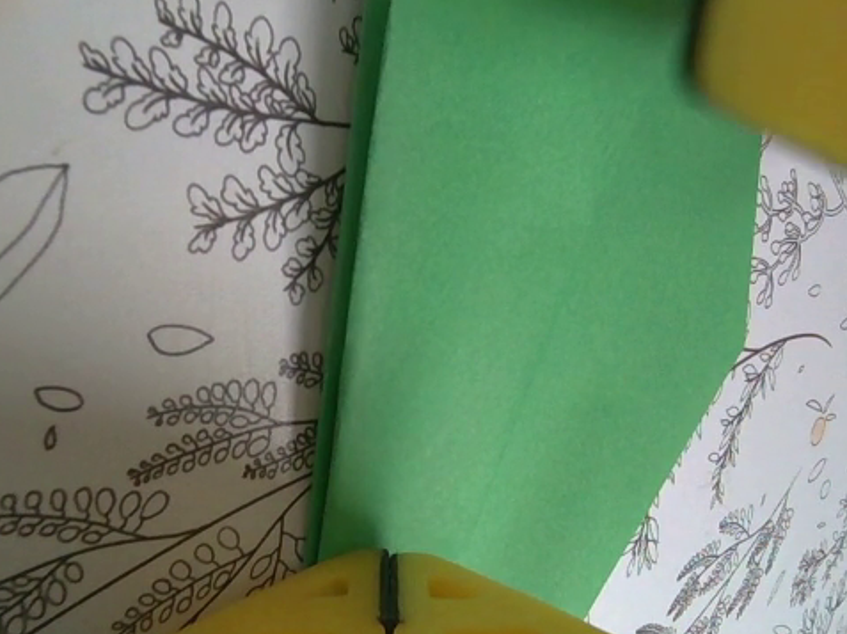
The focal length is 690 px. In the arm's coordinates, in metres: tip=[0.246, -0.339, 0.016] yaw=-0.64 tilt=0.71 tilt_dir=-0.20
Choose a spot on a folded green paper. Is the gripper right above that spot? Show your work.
Folded green paper: at (526, 317)
Where the gripper would land: (374, 580)
Error right in the picture ≈ 0.022 m
Error up in the picture ≈ 0.035 m
Picture right, in the arm's axes = (cos(yaw), sin(yaw)) = (cos(-0.64), sin(-0.64)) = (0.802, -0.597)
Picture up, in the arm's axes = (-sin(yaw), cos(yaw)) = (0.597, 0.802)
Move = error right · picture right + error up · picture up = 0.022 · (0.802, -0.597) + 0.035 · (0.597, 0.802) = (0.039, 0.015) m
Goal = tip + move = (0.246, -0.339) + (0.039, 0.015) = (0.285, -0.324) m
Length of the move = √(0.039² + 0.015²) = 0.042 m
Lined up (within 0.02 m)? 0.042 ≥ 0.02, so no
